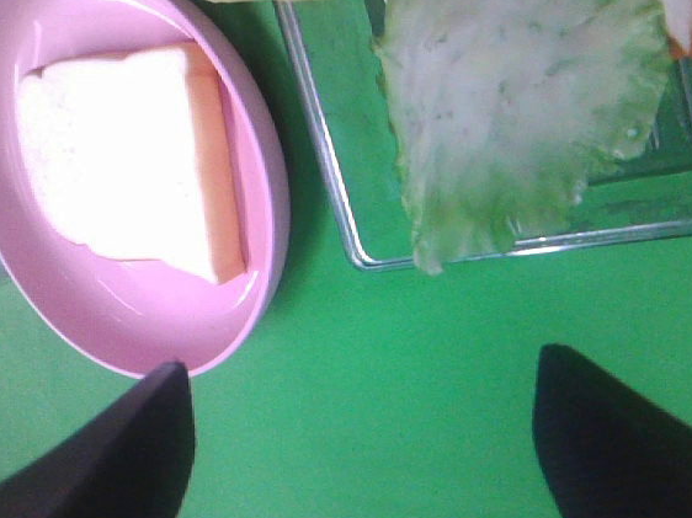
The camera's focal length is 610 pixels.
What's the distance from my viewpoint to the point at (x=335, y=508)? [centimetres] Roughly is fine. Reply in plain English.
Measured from the camera, the point at (x=335, y=508) is 33 centimetres away.

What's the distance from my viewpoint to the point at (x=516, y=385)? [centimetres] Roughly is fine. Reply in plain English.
Measured from the camera, the point at (x=516, y=385) is 25 centimetres away.

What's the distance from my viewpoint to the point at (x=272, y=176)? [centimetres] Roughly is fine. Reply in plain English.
Measured from the camera, the point at (x=272, y=176) is 25 centimetres away.

